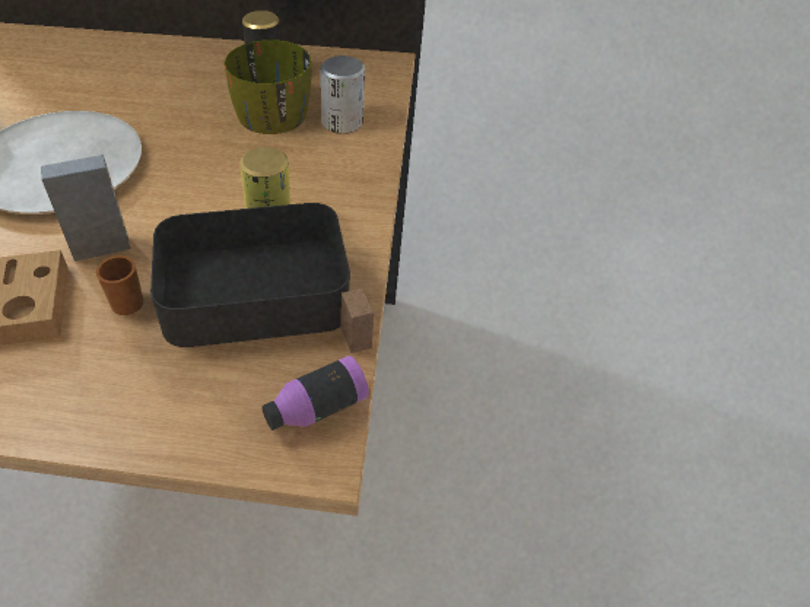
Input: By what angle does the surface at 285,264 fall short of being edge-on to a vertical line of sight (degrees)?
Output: 90
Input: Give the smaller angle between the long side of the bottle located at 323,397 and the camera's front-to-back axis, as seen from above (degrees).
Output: 52
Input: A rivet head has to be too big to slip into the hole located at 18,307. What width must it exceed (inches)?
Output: 1.6
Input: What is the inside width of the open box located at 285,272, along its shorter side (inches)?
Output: 6.6
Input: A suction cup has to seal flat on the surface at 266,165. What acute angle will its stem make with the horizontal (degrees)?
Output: 88
